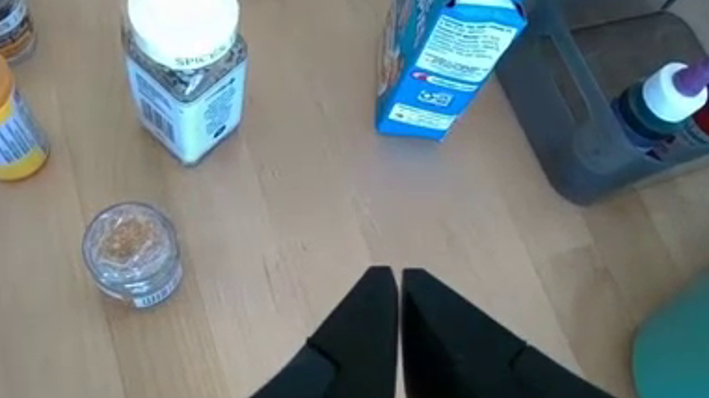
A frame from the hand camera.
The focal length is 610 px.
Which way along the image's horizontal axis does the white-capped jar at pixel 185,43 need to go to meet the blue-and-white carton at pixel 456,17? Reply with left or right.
right
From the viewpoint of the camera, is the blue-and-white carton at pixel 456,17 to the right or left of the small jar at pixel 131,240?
right
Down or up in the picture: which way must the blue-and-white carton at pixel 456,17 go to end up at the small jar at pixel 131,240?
down
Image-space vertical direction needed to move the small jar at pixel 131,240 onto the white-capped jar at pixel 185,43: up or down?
up
